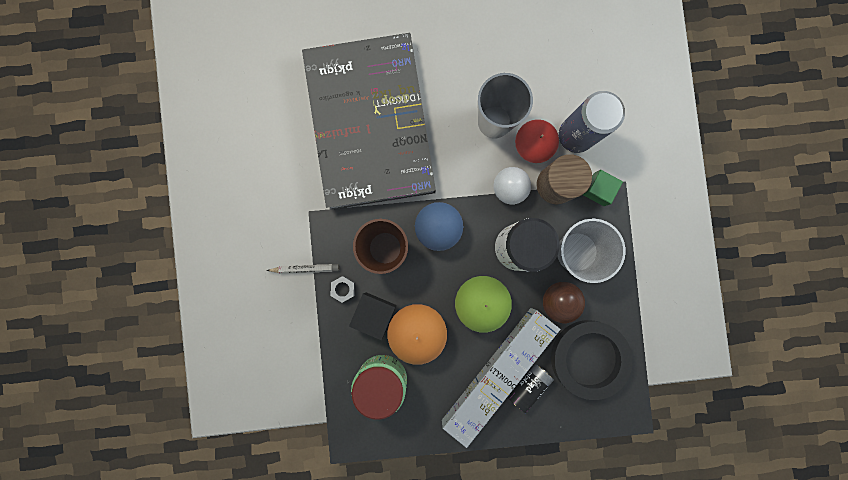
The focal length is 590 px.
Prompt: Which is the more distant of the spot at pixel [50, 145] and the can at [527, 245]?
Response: the spot at pixel [50, 145]

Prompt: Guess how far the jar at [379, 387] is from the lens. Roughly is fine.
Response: 743 mm

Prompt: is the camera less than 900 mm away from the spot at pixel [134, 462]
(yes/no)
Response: no

